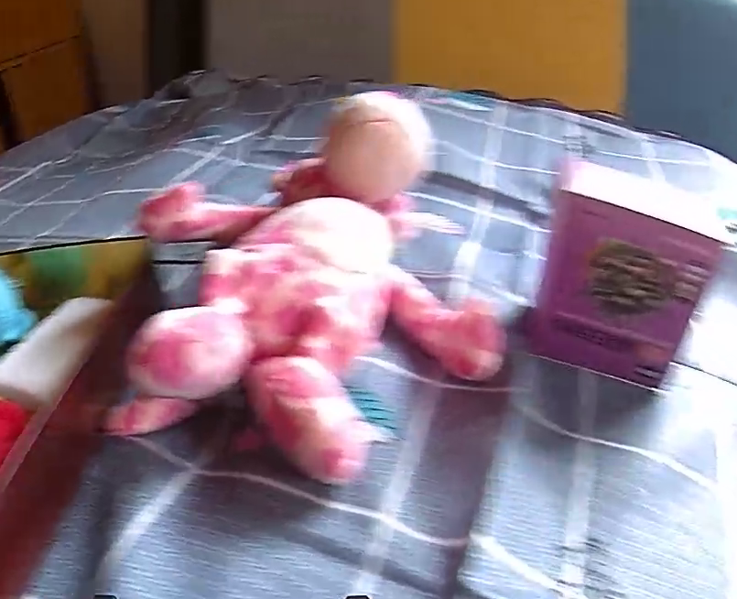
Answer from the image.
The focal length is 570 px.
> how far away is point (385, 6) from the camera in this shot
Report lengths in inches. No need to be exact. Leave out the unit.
35
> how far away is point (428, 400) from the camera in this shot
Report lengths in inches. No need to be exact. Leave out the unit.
12
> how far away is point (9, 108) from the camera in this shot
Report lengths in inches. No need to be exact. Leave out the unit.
42
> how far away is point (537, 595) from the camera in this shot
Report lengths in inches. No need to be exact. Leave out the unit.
8
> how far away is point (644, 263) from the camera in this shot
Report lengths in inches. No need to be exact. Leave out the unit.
12
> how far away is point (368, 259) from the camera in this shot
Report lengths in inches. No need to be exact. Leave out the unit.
12
